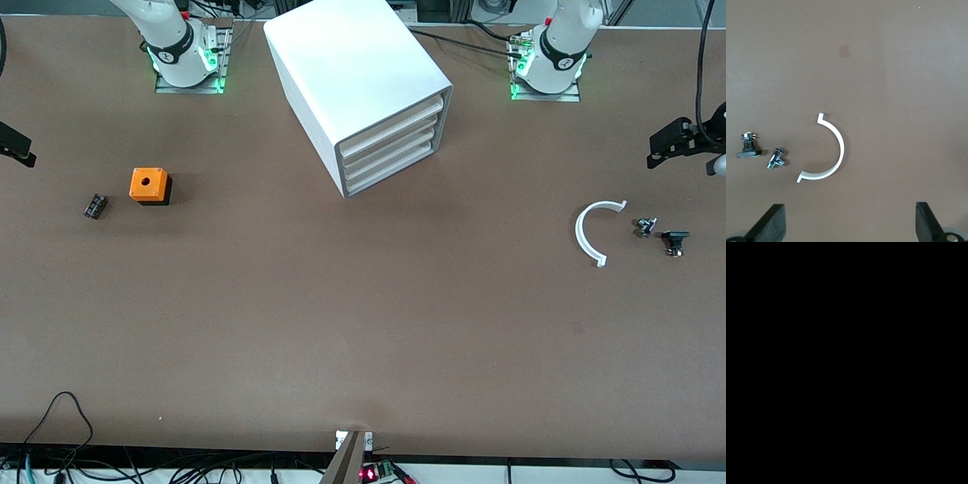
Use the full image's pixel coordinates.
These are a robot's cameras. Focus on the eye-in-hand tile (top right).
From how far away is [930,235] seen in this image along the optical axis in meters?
0.112

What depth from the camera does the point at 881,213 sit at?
612 mm

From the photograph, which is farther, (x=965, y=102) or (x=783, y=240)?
(x=783, y=240)

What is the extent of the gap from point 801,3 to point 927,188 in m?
0.582

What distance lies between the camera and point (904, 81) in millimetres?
560

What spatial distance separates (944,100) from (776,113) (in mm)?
438

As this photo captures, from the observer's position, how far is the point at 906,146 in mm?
583

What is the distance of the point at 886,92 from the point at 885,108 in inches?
1.63

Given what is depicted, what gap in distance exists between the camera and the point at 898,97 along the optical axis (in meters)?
0.566

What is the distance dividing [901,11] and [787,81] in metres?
0.331

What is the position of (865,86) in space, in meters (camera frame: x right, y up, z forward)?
(0.049, 0.088, 0.567)

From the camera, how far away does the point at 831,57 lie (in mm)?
561

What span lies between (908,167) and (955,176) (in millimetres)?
136

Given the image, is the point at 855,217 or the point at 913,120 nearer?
the point at 913,120

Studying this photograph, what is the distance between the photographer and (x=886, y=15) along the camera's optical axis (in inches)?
21.27

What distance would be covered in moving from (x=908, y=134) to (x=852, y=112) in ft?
0.522

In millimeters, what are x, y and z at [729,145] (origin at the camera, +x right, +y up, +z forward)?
(-307, -65, 606)

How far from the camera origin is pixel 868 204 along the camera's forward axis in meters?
0.610

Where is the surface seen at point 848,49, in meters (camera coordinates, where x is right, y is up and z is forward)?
(0.005, 0.178, 0.556)

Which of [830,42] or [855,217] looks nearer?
[830,42]

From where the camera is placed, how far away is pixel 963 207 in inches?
23.51
